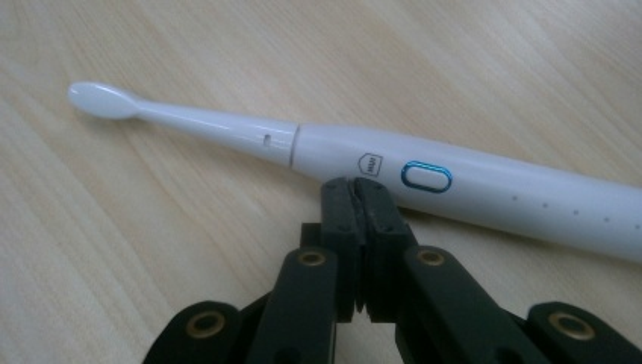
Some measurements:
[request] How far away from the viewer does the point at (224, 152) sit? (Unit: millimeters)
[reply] Roughly 126 mm.
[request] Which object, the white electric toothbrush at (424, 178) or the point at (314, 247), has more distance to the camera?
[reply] The white electric toothbrush at (424, 178).
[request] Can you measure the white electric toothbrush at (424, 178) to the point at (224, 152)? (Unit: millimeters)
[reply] Roughly 74 mm.
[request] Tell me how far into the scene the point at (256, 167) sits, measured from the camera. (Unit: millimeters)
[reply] Roughly 125 mm.
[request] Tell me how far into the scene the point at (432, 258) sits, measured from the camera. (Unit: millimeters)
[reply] Roughly 72 mm.
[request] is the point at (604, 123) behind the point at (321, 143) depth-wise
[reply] Yes.
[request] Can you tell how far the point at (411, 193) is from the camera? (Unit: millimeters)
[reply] Roughly 96 mm.
